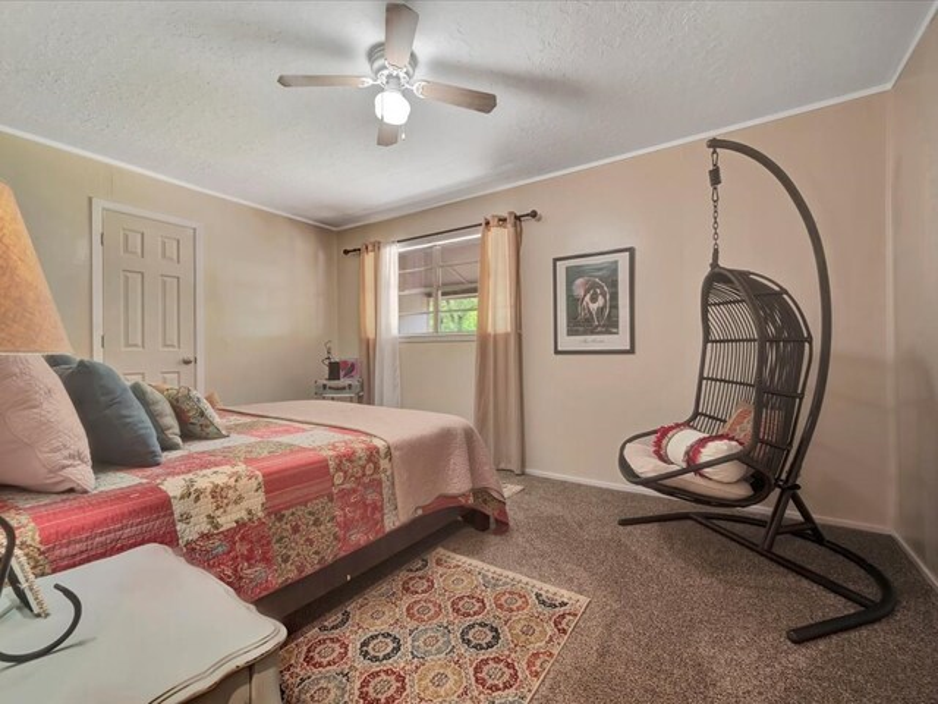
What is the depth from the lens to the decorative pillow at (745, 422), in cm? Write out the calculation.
Edges: (725, 424), (782, 423)
Physical span across the view ≈ 28.6 cm
Span in pixels = √((782 − 725)² + (424 − 423)²) = 57 px
Focal length ≈ 420 px
Distance from the camera = focal length × physical span ÷ span in pixels = 420 × 28.6 ÷ 57 = 210.7 cm
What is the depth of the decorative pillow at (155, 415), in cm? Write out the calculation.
Edges: (142, 382), (178, 450)
Physical span across the view ≈ 33.2 cm
Span in pixels = √((178 − 142)² + (450 − 382)²) = 77 px
Distance from the camera = focal length × physical span ÷ span in pixels = 420 × 33.2 ÷ 77 = 181.1 cm
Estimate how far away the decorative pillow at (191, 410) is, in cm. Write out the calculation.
Edges: (161, 389), (228, 435)
Physical span across the view ≈ 38.9 cm
Span in pixels = √((228 − 161)² + (435 − 389)²) = 81 px
Distance from the camera = focal length × physical span ÷ span in pixels = 420 × 38.9 ÷ 81 = 201.7 cm
